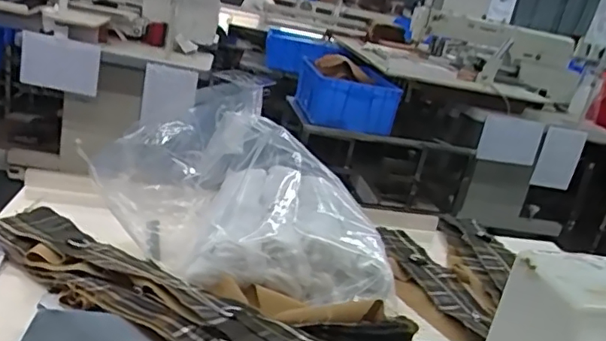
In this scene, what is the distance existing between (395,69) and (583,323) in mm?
2362

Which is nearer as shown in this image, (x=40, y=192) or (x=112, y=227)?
(x=112, y=227)

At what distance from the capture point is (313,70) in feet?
7.243

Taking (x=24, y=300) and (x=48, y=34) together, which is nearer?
(x=24, y=300)

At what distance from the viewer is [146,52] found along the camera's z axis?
222.5 centimetres

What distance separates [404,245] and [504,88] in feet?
6.851

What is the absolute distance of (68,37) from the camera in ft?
6.830

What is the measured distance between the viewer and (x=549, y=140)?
2.593 m

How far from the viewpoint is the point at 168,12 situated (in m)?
2.254

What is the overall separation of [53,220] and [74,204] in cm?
5.0

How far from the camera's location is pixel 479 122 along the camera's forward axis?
8.231 ft

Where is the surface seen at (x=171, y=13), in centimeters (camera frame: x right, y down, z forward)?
(-53.1, -63.0, 225.5)

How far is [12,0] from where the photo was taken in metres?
2.027

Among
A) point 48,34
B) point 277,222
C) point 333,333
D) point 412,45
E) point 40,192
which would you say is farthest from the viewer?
point 412,45

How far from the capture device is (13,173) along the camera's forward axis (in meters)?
2.366

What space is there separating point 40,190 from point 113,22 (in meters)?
1.722

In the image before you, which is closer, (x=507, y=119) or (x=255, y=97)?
(x=255, y=97)

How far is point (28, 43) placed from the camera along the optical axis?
2.077 meters

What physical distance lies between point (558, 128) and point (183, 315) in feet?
7.761

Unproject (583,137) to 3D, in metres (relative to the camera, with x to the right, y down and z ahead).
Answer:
(1.302, -0.152, 2.600)

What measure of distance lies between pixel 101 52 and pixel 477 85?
157.2 cm

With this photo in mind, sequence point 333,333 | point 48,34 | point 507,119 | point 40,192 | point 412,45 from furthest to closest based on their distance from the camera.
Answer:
point 412,45 > point 507,119 > point 48,34 > point 40,192 > point 333,333

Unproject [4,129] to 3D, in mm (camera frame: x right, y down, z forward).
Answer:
(-1342, -184, 2523)
